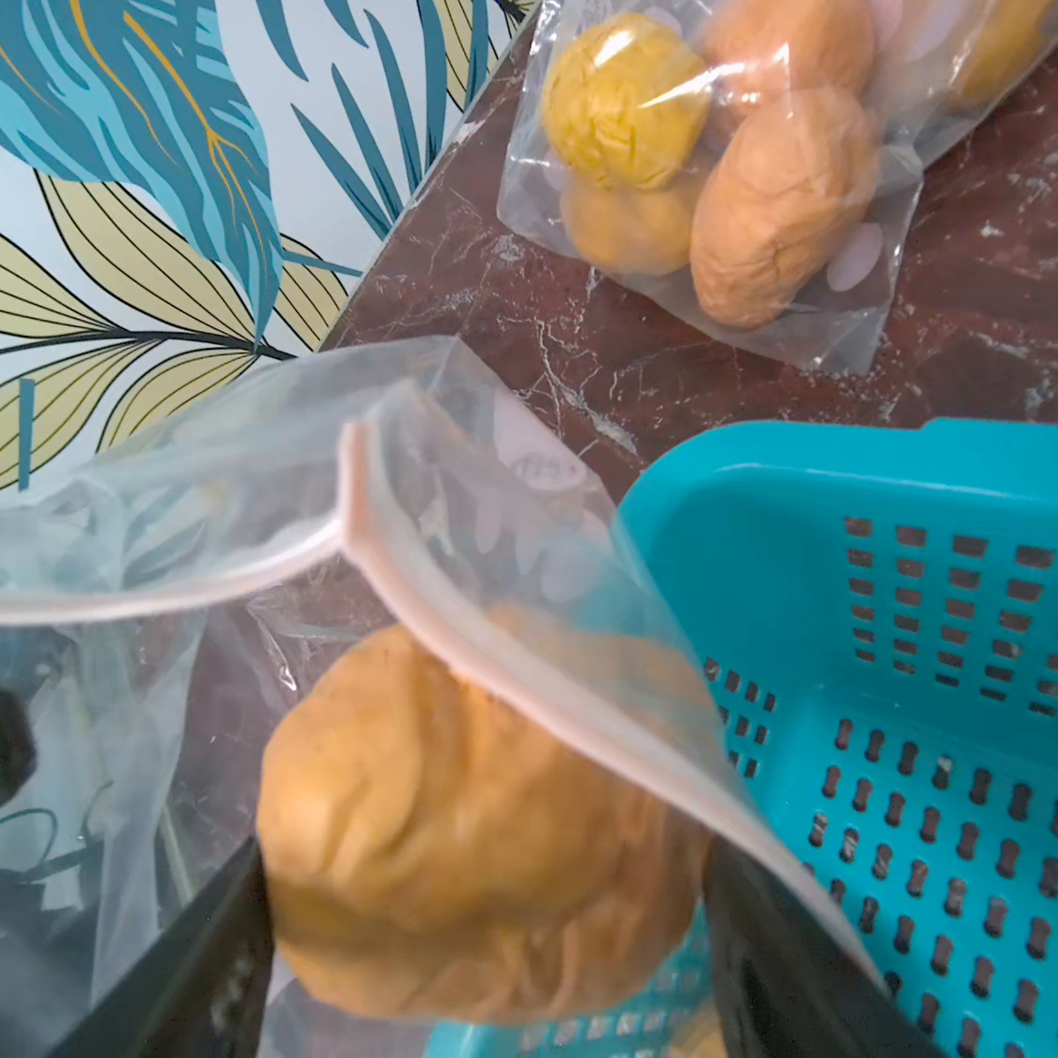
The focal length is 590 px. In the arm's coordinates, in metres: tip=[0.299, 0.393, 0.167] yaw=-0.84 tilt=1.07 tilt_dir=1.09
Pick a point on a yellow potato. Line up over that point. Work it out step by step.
Yellow potato: pixel (622, 112)
Spot straight below the gripper: (491, 861)
Error right in the image ≈ 0.030 m
Error up in the image ≈ 0.235 m
Image right, in the arm's axes = (cos(yaw), sin(yaw)) = (cos(-0.84), sin(-0.84)) = (0.667, -0.745)
Image up, in the arm's axes = (-sin(yaw), cos(yaw)) = (0.745, 0.667)
Move = error right * image right + error up * image up = 0.030 * (0.667, -0.745) + 0.235 * (0.745, 0.667) = (0.195, 0.134) m
New position = tip + move = (0.299, 0.393) + (0.195, 0.134) = (0.494, 0.527) m
Length of the move = sqrt(0.195^2 + 0.134^2) = 0.237 m
Lined up to begin with (within 0.02 m)? 0.237 >= 0.02, so no
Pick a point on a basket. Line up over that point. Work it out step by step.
Basket: pixel (1017, 629)
Spot straight below the gripper: (491, 861)
Error right in the image ≈ 0.091 m
Error up in the image ≈ 0.047 m
Image right, in the arm's axes = (cos(yaw), sin(yaw)) = (cos(-0.84), sin(-0.84)) = (0.667, -0.745)
Image up, in the arm's axes = (-sin(yaw), cos(yaw)) = (0.745, 0.667)
Move = error right * image right + error up * image up = 0.091 * (0.667, -0.745) + 0.047 * (0.745, 0.667) = (0.096, -0.036) m
New position = tip + move = (0.299, 0.393) + (0.096, -0.036) = (0.395, 0.357) m
Length of the move = sqrt(0.096^2 + (-0.036)^2) = 0.103 m
Lined up to begin with (within 0.02 m)? 0.103 >= 0.02, so no
